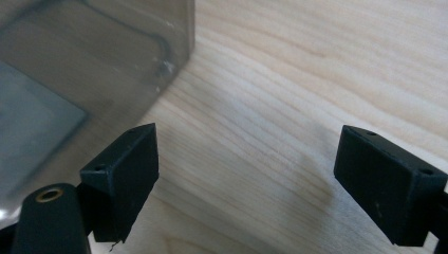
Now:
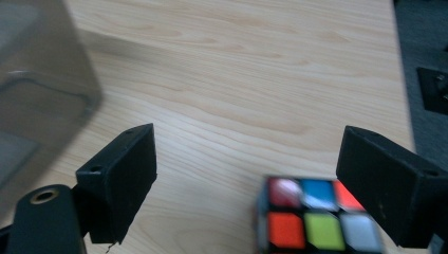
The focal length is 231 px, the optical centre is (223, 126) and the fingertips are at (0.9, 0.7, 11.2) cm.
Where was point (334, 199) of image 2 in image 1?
out of view
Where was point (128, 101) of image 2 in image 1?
[231, 58]
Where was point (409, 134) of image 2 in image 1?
out of view
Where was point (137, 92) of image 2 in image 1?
[247, 46]
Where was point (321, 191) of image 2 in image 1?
out of view
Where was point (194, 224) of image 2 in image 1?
out of view
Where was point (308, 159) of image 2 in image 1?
out of view
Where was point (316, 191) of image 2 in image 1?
out of view
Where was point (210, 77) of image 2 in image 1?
[371, 39]
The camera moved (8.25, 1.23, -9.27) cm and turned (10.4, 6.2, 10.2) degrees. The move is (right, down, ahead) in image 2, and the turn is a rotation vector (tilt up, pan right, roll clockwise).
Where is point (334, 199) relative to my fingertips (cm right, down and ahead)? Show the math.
In image 1: out of view, so can't triangulate
Depth ≈ 12.2 cm
Right of the camera = (x - centre x) × depth / focal length = (334 - 223) × 12.2 / 231 = 5.9 cm
Down from the camera = (y - centre y) × depth / focal length = (199 - 126) × 12.2 / 231 = 3.9 cm
Offset = (right, down, depth) - fingertips = (5.9, 3.9, 12.2) - (0.9, 0.7, 11.2) = (5.0, 3.2, 1.0) cm
Between the fingers? no
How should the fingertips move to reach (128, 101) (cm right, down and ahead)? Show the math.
In image 1: (231, 58)
Lens distortion: small
With the camera's turn undone = (231, 58) rotated by (-10.4, -6.2, -10.2) degrees = (198, 103)
Parallax in x = 198 - 128 = 70 px
Pixels from centre = 198 - 223 = -25 px
Depth = (focal length × move right - pixels from centre × move ahead) / parallax = (231 × 8.25 - (-25) × (-9.27)) / 70 = (1905.75 - 231.75) / 70 = 1674 / 70 = 23.9 cm
Right of the camera ≈ -10.0 cm
Down from the camera ≈ -2.7 cm
Offset = (right, down, depth) - fingertips = (-10.0, -2.7, 23.9) - (0.9, 0.7, 11.2) = (-10.9, -3.4, 12.7) cm
Between the fingers? no
